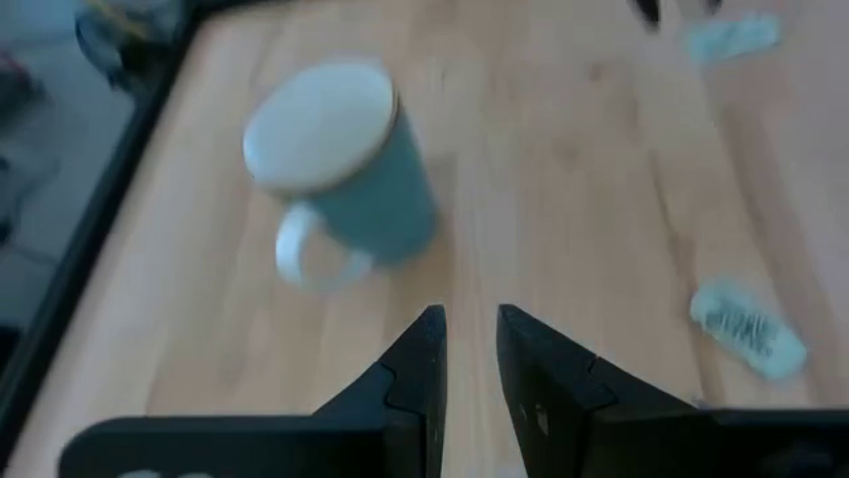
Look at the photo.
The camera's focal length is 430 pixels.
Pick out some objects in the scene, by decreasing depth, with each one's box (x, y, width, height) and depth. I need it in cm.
light blue eraser: [687, 13, 94, 52]; 32.8 cm
light blue eraser: [690, 280, 117, 100]; 24.0 cm
light blue mug: [243, 61, 193, 228]; 22.3 cm

